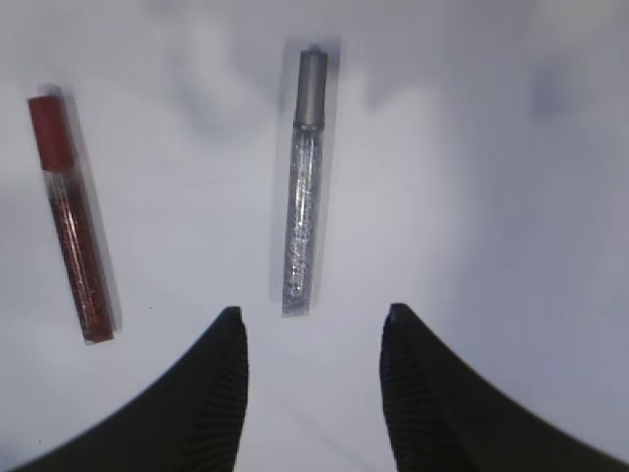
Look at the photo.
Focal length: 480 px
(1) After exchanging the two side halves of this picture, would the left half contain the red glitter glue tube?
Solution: no
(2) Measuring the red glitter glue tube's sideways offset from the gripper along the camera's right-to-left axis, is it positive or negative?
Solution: positive
